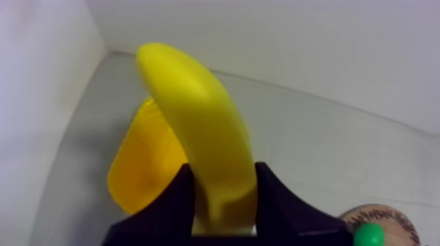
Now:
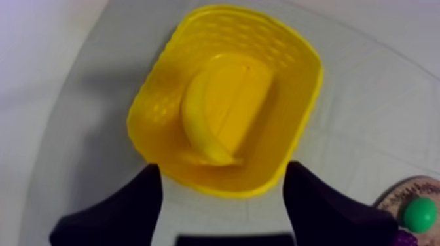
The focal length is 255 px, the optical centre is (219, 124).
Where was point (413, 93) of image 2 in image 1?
[353, 133]
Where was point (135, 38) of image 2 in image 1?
[112, 113]
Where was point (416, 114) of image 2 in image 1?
[357, 152]
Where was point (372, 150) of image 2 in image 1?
[314, 189]
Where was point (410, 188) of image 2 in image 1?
[357, 217]
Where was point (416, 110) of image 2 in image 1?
[357, 148]
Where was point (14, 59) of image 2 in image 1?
[18, 129]
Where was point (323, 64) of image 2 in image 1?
[264, 123]
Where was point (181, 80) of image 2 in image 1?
[147, 147]
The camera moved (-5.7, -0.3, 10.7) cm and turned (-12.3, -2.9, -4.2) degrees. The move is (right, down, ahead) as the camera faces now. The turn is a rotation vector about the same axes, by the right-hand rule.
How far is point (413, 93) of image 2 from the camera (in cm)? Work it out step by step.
Match in image 1: (353, 133)
Lens distortion: too large to triangulate
Estimated depth ~ 40.2 cm
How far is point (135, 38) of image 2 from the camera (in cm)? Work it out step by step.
Match in image 1: (112, 113)
Lens distortion: too large to triangulate
Estimated depth ~ 41.0 cm
